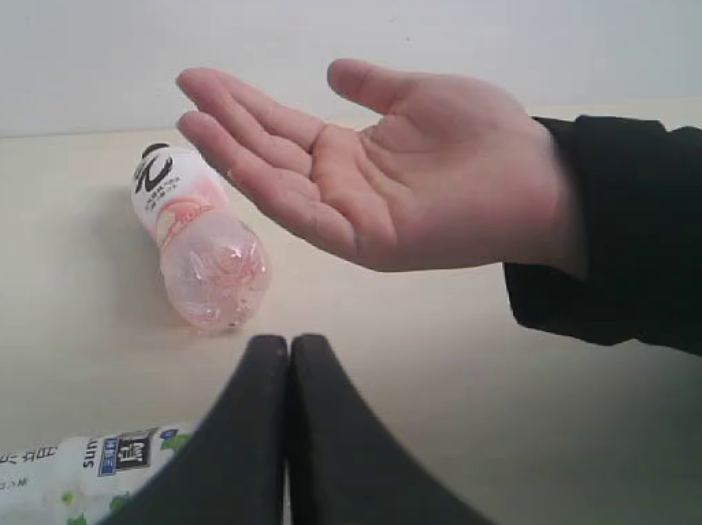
1. How far is the dark sleeve from the end of the gripper fingers? Reply in plain English.
It's 16.3 centimetres.
